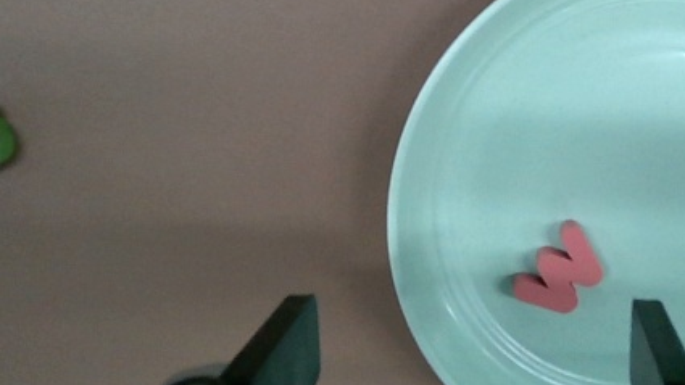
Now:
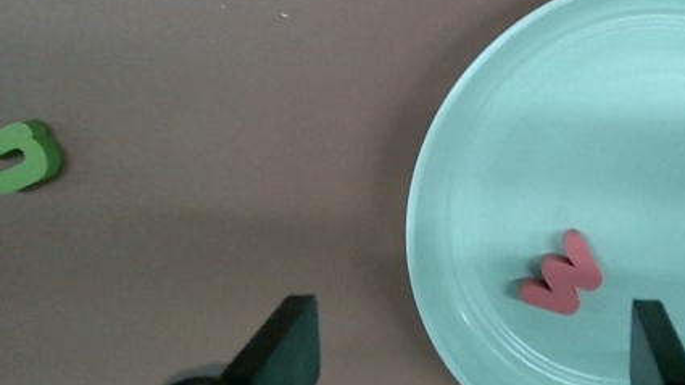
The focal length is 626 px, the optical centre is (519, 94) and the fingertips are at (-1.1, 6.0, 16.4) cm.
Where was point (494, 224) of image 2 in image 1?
[485, 213]
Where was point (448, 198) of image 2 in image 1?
[435, 185]
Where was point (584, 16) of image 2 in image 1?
out of view
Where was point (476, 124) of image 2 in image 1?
[465, 104]
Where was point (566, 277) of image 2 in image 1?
[563, 273]
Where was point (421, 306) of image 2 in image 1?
[405, 303]
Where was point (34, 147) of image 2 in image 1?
out of view
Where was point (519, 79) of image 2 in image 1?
[512, 56]
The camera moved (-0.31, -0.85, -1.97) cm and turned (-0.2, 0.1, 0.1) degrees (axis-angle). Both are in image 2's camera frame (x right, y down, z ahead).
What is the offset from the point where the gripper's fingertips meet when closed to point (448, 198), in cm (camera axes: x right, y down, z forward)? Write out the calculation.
Match in image 1: (435, 185)
Lens distortion: small
Without the rotation = (435, 185) rotated by (0.2, -0.1, -0.1) degrees = (434, 183)
Parallax in y = 183 - 198 = -15 px
Pixels from centre = 183 - 94 = 89 px
Depth = (focal length × move down - pixels from centre × move ahead) / parallax = (626 × (-0.85) - 89 × (-1.97)) / (-15) = (-532.1 - (-175.33)) / (-15) = -356.77 / (-15) = 23.8 cm
Right of the camera = (x - centre x) × depth / focal length = (448 - 519) × 23.8 / 626 = -2.7 cm
Down from the camera = (y - centre y) × depth / focal length = (198 - 94) × 23.8 / 626 = 4.0 cm
Offset = (right, down, depth) - fingertips = (-2.7, 4.0, 23.8) - (-1.1, 6.0, 16.4) = (-1.6, -2.0, 7.4) cm
Would closing now pinch that exact spot? no
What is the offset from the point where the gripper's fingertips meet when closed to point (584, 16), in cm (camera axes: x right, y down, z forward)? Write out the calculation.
Match in image 1: out of view, so can't triangulate
Estimated depth ≈ 23.8 cm
Right of the camera = (x - centre x) × depth / focal length = (584 - 519) × 23.8 / 626 = 2.5 cm
Down from the camera = (y - centre y) × depth / focal length = (16 - 94) × 23.8 / 626 = -3.0 cm
Offset = (right, down, depth) - fingertips = (2.5, -3.0, 23.8) - (-1.1, 6.0, 16.4) = (3.6, -9.0, 7.4) cm
Would closing now pinch that exact spot? no
